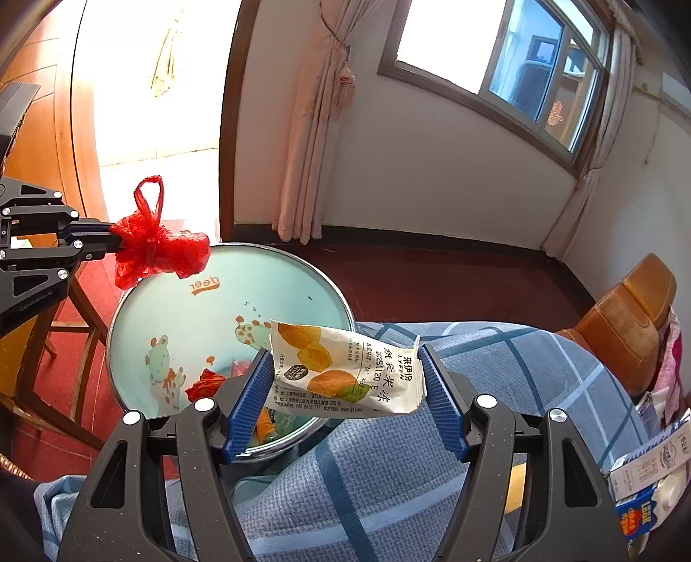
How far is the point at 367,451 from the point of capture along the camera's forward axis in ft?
0.47

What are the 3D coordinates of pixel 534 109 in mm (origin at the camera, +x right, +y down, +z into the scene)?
(1199, -1081, 1055)

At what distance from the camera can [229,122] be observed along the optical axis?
32.24 inches

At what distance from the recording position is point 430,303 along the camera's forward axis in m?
1.24

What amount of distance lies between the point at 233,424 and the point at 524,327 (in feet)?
1.07

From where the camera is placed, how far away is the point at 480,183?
1310 mm

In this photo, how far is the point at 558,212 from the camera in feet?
5.33

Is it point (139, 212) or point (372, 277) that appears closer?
point (139, 212)

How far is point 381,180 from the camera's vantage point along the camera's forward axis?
1.18 m

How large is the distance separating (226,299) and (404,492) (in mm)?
288

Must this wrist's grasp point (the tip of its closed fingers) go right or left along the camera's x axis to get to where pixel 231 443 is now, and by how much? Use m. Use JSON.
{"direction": "left", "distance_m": 0.032}

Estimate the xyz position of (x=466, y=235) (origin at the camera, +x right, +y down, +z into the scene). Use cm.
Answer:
(80.6, -31.0, 158.2)

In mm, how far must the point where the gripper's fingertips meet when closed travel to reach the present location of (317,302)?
157

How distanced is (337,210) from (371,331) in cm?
94.9

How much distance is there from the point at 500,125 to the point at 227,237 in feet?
5.03

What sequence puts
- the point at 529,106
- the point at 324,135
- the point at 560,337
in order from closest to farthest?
the point at 560,337
the point at 324,135
the point at 529,106

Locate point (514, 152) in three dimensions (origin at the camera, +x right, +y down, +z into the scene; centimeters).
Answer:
(101.5, -77.1, 119.1)

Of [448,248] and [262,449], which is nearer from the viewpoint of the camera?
[262,449]

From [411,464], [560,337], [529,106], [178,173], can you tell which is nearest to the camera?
[411,464]

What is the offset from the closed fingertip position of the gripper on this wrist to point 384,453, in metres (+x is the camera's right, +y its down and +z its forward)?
(0.026, 0.071, 0.014)

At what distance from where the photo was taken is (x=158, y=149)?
195.1cm

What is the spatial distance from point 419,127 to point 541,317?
1394 millimetres

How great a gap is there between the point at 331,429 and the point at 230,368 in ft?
0.91

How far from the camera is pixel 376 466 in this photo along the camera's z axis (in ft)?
0.45

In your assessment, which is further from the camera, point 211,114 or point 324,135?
point 211,114

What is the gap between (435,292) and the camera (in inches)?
51.60

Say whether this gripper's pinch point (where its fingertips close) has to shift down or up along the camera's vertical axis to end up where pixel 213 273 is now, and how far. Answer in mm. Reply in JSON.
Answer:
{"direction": "up", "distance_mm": 48}
